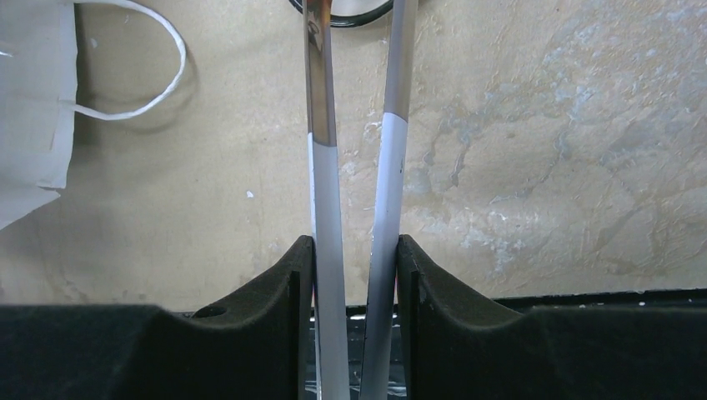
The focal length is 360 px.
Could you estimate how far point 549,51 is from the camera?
19.7 centimetres

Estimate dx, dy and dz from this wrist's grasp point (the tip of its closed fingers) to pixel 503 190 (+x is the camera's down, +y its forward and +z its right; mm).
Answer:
(-25, 74, 91)

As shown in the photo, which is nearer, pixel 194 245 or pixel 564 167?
pixel 564 167

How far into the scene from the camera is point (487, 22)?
201 millimetres

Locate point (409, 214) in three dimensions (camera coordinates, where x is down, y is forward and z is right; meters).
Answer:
(0.007, 0.244, 0.034)

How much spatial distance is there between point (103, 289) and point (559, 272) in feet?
1.289

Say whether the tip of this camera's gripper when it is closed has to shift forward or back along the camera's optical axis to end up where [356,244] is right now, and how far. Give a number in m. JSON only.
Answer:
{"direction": "forward", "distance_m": 0.111}

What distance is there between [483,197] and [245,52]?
185 mm

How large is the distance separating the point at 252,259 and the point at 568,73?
25.0 centimetres

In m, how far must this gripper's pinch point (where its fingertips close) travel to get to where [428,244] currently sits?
0.109

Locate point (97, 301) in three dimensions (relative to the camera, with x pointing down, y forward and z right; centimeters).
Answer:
(9.5, 34.9, -25.7)

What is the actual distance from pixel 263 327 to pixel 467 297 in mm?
47

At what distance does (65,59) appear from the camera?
27.3cm

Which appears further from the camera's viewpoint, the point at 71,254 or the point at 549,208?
the point at 71,254

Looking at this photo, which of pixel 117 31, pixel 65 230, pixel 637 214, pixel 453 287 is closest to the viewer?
pixel 453 287

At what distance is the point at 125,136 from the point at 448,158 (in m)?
0.252

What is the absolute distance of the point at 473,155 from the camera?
22.3cm

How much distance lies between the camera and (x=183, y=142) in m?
0.274

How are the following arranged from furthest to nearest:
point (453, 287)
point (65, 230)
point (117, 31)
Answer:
point (65, 230) → point (117, 31) → point (453, 287)

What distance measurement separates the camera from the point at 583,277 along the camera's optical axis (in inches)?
8.87

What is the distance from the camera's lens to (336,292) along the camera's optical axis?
0.134m

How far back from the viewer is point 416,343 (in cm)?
9.5

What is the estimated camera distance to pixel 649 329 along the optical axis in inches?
1.30

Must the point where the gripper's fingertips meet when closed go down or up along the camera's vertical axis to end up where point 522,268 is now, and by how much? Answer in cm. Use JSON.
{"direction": "down", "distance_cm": 2.6}

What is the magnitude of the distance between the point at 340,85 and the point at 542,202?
14.6 cm

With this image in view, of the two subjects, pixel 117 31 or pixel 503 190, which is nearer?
pixel 503 190

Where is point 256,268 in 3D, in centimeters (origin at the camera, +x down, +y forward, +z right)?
(5.1, 28.9, -8.3)
